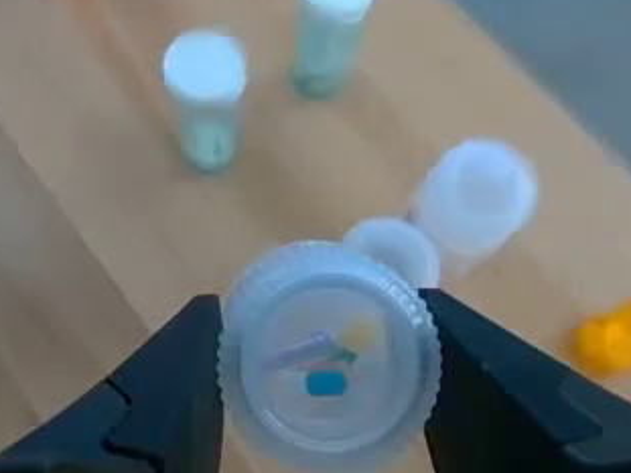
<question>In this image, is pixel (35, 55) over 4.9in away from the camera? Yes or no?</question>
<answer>yes</answer>
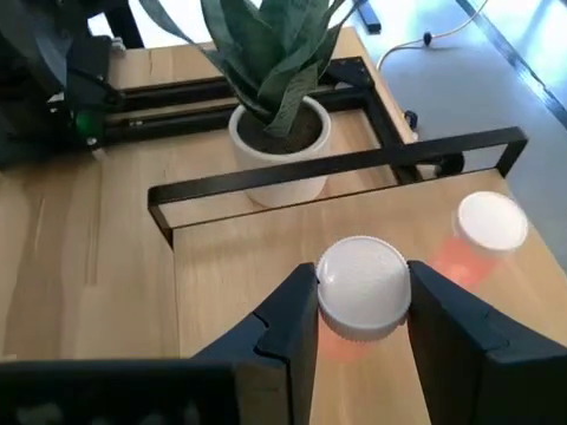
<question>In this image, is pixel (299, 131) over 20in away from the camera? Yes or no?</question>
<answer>no</answer>
